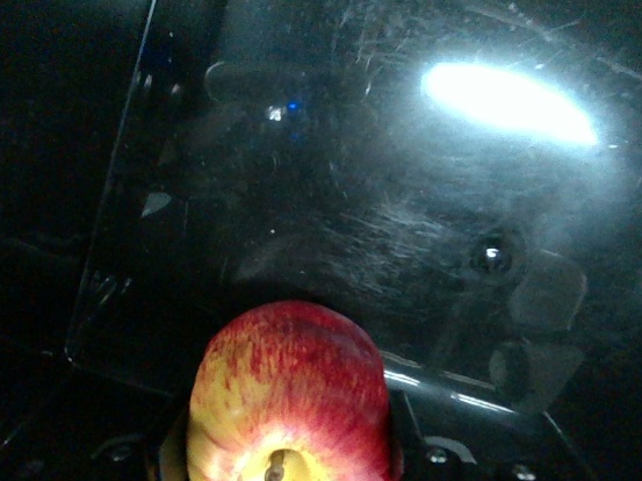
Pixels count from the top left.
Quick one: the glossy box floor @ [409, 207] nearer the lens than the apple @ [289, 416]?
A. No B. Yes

A

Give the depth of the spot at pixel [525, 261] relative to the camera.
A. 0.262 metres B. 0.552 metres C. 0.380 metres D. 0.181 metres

D

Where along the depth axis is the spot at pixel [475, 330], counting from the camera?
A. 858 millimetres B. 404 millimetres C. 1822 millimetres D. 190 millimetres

D

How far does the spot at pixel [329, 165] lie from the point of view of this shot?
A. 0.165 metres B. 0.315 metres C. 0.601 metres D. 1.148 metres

A

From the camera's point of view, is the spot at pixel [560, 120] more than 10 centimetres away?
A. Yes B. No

A

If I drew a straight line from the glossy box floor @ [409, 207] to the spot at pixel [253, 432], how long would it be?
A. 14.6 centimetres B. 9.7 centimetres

B

